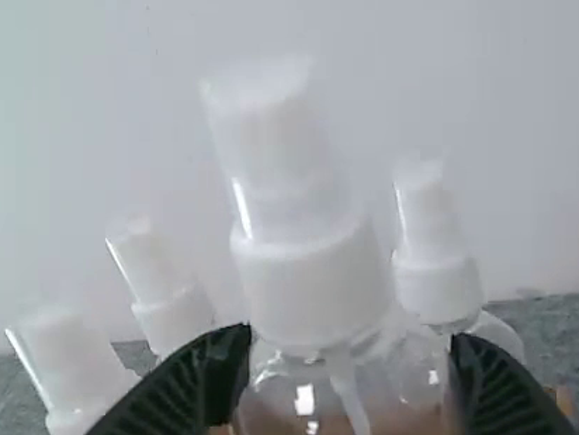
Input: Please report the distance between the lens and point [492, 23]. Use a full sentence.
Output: In this image, the depth of point [492, 23] is roughly 10.6 inches.
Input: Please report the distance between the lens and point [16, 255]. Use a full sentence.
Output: In this image, the depth of point [16, 255] is roughly 16.3 inches.
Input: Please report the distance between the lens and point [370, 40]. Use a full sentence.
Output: In this image, the depth of point [370, 40] is roughly 11.2 inches.
